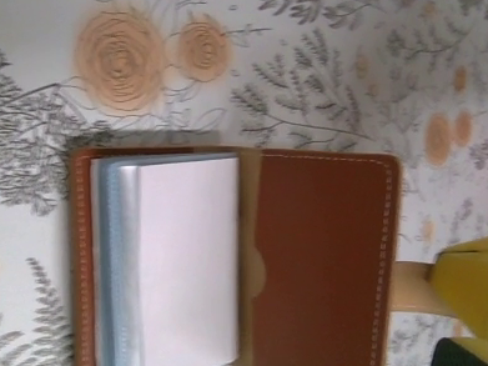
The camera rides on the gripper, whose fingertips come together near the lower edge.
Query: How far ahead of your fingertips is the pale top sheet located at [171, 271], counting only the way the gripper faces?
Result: 8.9cm
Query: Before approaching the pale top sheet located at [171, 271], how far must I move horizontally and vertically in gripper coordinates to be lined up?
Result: left by 1.3cm; down by 4.3cm
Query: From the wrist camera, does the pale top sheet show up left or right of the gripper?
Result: left
